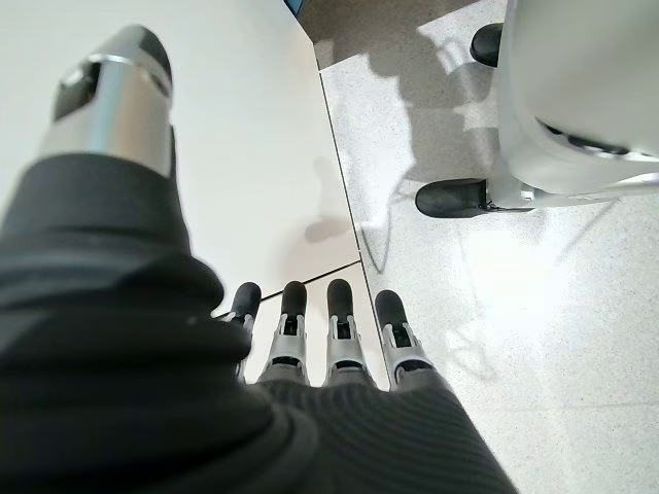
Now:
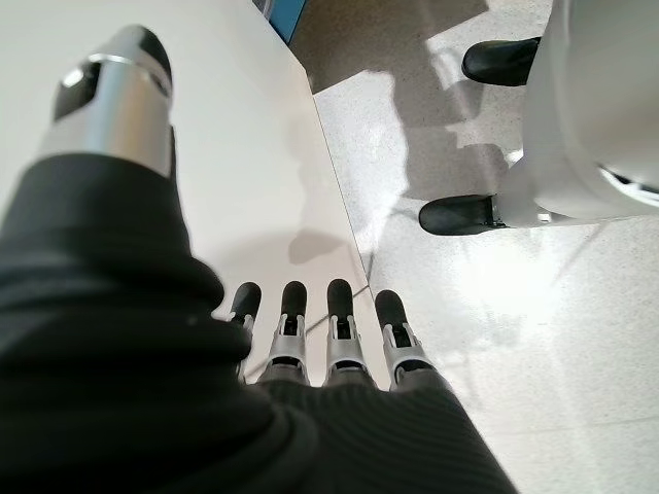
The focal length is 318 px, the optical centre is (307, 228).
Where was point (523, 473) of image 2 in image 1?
[496, 448]
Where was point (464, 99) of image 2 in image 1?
[470, 82]
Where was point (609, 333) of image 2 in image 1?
[591, 320]
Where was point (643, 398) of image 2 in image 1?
[619, 385]
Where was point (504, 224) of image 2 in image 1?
[497, 208]
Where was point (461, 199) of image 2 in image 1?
[459, 182]
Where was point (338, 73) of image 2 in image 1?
[346, 49]
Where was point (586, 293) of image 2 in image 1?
[573, 281]
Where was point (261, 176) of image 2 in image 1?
[257, 137]
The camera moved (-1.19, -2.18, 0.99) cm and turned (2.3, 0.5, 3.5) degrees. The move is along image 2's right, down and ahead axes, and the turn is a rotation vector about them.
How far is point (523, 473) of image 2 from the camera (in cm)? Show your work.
Match in image 1: (496, 448)
Lens distortion: too large to triangulate
Depth by eye ≈ 48.0 cm
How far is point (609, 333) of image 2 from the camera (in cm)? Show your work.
Match in image 1: (591, 320)
Lens distortion: too large to triangulate
Depth by eye ≈ 46.9 cm
